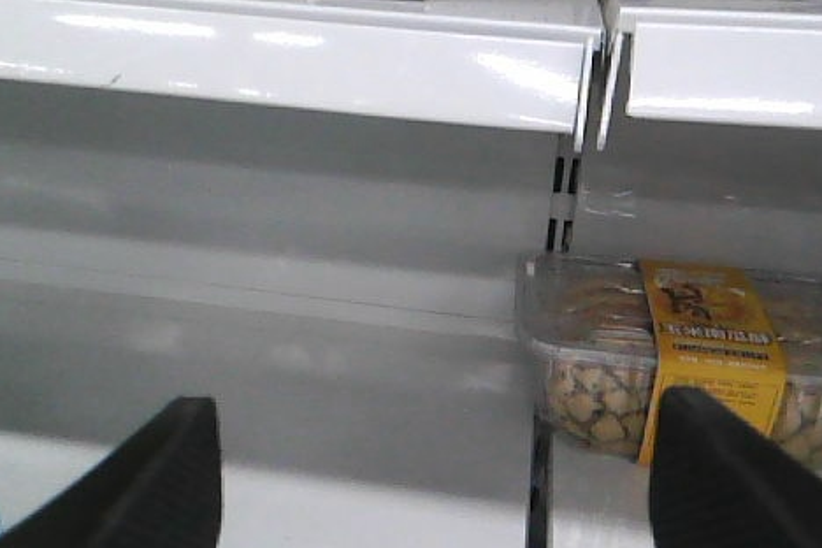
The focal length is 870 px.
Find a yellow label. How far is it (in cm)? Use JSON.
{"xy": [713, 336], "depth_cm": 53.4}
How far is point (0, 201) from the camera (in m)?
0.740
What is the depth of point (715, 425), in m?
0.104
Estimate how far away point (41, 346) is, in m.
0.669
